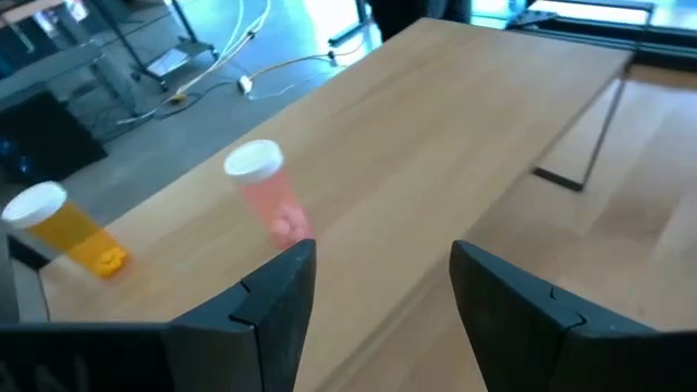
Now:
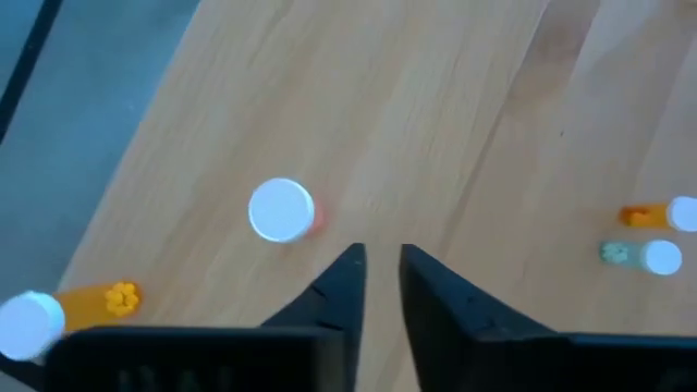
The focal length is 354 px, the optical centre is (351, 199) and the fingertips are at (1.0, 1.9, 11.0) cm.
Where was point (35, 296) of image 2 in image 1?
[54, 186]
